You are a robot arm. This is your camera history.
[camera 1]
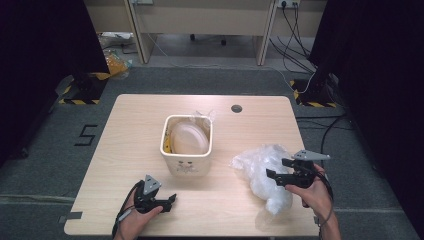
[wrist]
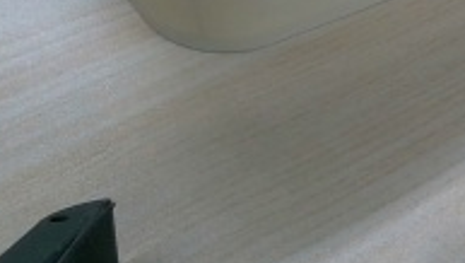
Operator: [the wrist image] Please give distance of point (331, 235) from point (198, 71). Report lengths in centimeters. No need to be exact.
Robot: About 6cm, straight-line.
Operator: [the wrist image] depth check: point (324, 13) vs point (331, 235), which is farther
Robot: It's point (324, 13).
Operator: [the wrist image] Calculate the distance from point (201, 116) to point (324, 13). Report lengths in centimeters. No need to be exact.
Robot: Straight line: 4cm.
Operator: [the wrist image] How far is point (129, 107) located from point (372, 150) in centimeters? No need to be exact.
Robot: The distance is about 6cm.
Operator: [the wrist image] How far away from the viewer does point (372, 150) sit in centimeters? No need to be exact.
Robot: 12cm or so.
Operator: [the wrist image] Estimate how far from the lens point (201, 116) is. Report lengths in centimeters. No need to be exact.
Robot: Estimated at 13cm.
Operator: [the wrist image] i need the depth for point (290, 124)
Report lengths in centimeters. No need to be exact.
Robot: Depth: 13cm.
